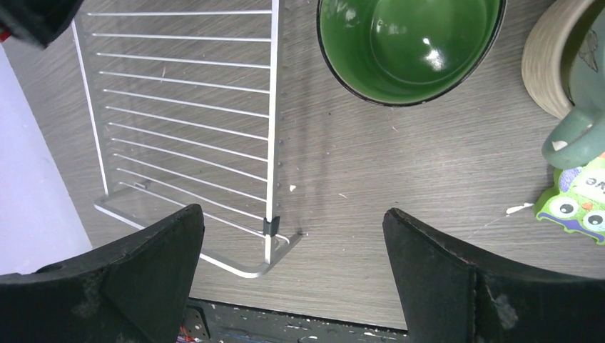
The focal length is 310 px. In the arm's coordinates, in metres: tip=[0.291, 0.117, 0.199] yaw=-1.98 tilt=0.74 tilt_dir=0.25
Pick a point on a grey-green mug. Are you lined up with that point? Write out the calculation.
Grey-green mug: pixel (574, 144)
Where the gripper would land if lowered vertically: (388, 142)
Error right in the image ≈ 0.112 m
Error up in the image ≈ 0.034 m
Image right, in the arm's axes = (cos(yaw), sin(yaw)) = (cos(-1.98), sin(-1.98)) = (-0.398, -0.917)
Image up, in the arm's axes = (-sin(yaw), cos(yaw)) = (0.917, -0.398)
Move = error right × image right + error up × image up = 0.112 × (-0.398, -0.917) + 0.034 × (0.917, -0.398) = (-0.013, -0.116) m
New position = tip + move = (0.291, 0.117) + (-0.013, -0.116) = (0.278, 0.001) m
Distance to move = √((-0.013)² + (-0.116)²) = 0.117 m
Lined up (within 0.02 m)? 0.117 ≥ 0.02, so no
